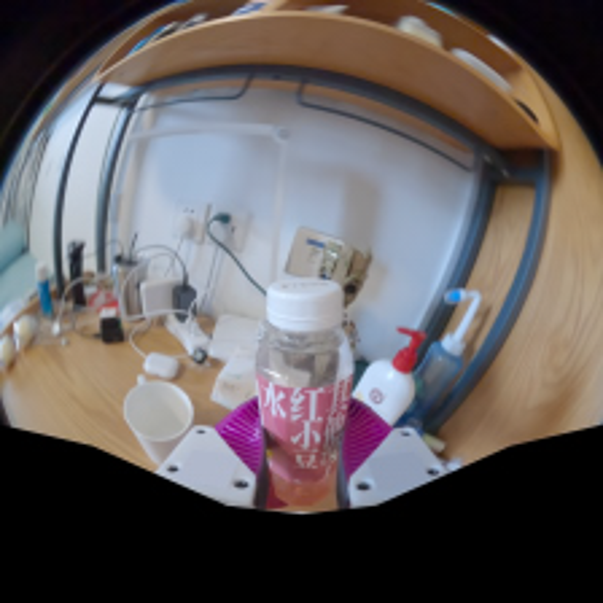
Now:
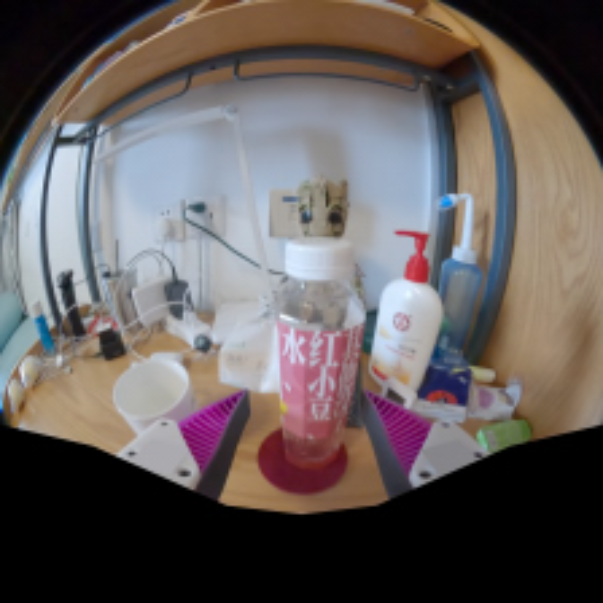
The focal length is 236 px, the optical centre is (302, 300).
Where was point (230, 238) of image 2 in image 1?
[246, 256]
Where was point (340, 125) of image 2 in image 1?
[383, 176]
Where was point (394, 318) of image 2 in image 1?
[371, 392]
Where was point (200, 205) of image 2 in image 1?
[225, 217]
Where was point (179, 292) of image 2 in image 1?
[186, 300]
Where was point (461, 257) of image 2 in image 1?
[449, 347]
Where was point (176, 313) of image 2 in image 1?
[179, 317]
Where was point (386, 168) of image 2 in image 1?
[412, 232]
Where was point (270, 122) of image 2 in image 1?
[316, 152]
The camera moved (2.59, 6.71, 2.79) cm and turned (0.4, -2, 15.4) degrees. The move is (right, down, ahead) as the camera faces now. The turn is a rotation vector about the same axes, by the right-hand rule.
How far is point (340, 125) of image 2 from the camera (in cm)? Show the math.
Match in image 1: (383, 176)
Lens distortion: too large to triangulate
Estimated depth ~ 34.5 cm
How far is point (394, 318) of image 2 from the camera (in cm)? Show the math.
Match in image 1: (371, 392)
Lens distortion: too large to triangulate
Estimated depth ~ 23.7 cm
